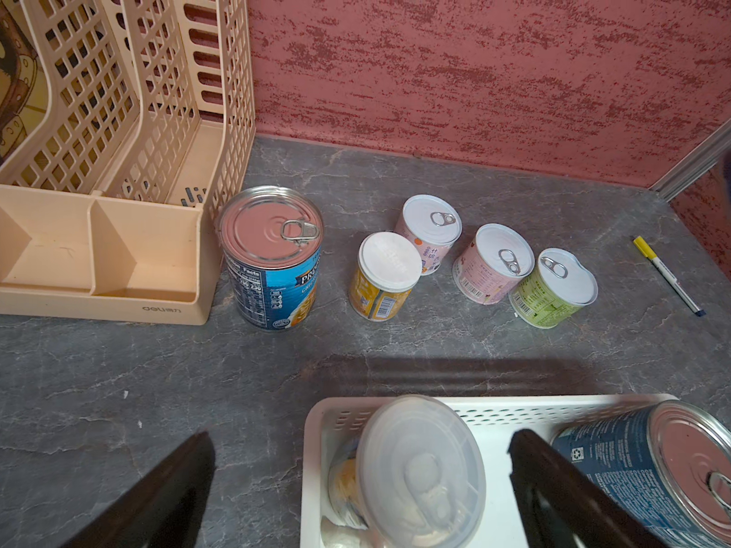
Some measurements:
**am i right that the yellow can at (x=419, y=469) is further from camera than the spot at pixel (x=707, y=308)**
No.

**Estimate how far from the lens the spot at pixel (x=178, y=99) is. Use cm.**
38.6 centimeters.

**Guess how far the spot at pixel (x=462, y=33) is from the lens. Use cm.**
42.8 centimeters.

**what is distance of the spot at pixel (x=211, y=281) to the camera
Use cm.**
30.9 centimeters.

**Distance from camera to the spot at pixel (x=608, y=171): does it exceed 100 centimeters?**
No.

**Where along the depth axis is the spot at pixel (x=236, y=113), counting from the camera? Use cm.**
36.8 centimeters.

